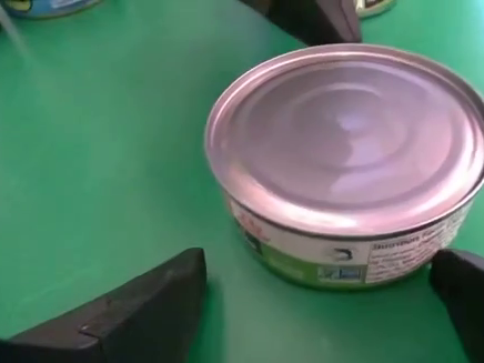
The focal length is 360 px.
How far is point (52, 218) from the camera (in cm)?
14.2
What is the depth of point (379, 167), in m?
0.09
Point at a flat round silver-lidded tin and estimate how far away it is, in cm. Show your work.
Position in the image: (351, 155)
Endpoints: (233, 215), (483, 101)
Apparent span = sqrt((483 - 233)**2 + (215 - 101)**2) = 275 px
Physical span ~ 7.7 cm
Distance = focal length * physical span / apparent span = 360 * 7.7 / 275 = 10.1 cm
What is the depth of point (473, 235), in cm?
12.6
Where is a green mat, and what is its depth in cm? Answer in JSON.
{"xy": [63, 167], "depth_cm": 16.0}
